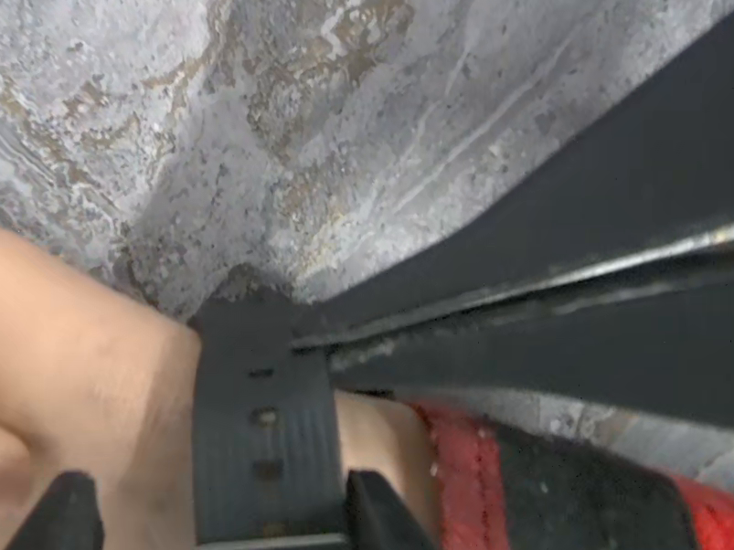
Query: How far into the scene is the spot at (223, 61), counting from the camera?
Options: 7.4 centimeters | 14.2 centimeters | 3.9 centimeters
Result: 14.2 centimeters
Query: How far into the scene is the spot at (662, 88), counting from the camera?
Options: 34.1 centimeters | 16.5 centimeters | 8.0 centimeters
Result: 8.0 centimeters
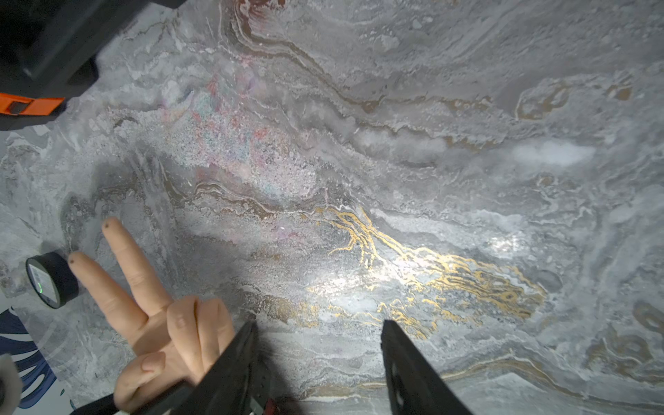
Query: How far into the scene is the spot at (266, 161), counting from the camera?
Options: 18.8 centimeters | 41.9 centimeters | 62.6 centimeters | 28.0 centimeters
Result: 18.8 centimeters
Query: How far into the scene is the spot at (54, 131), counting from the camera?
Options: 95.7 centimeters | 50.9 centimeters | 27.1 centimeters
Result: 27.1 centimeters
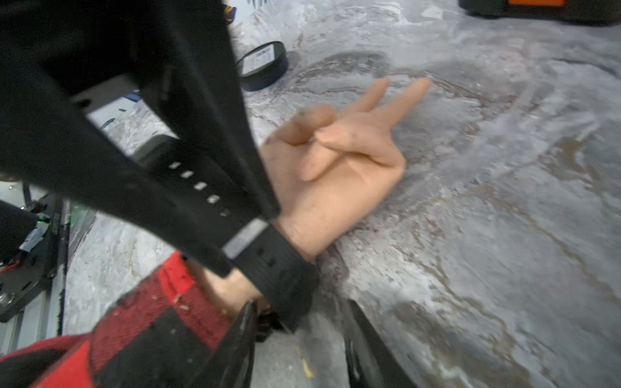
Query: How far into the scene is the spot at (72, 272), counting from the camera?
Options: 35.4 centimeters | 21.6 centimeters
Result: 21.6 centimeters
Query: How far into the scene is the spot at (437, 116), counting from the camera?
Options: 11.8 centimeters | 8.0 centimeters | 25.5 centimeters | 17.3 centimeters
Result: 17.3 centimeters
